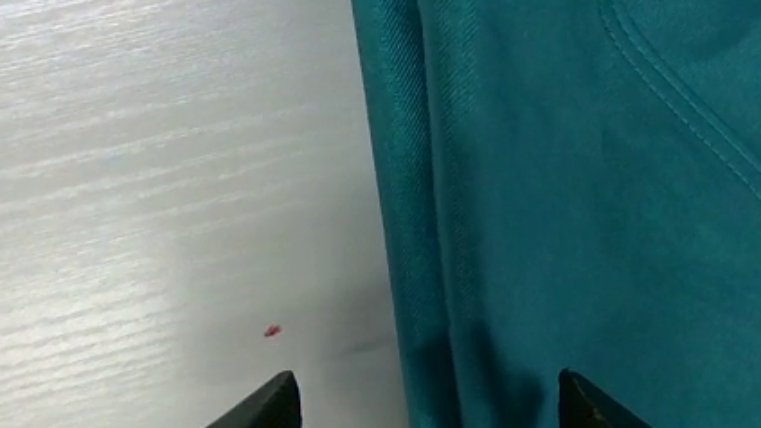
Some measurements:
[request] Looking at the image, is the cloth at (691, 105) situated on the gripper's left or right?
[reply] right
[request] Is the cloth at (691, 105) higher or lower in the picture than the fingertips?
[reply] higher
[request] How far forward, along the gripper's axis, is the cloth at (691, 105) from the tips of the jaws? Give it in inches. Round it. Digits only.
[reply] 2
